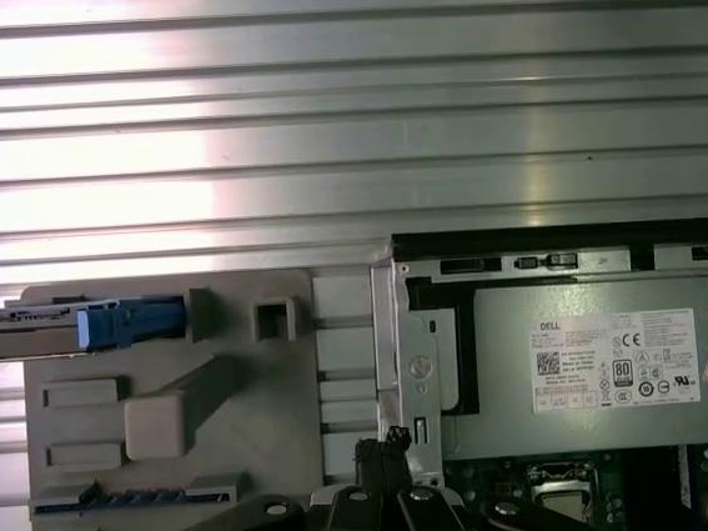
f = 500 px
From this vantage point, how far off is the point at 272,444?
36.6 cm
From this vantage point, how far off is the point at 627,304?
22.4 cm
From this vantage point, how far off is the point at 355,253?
38.0 cm
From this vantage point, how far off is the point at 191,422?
24.3 cm
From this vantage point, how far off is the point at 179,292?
36.9 cm
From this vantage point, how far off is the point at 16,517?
36.4 cm
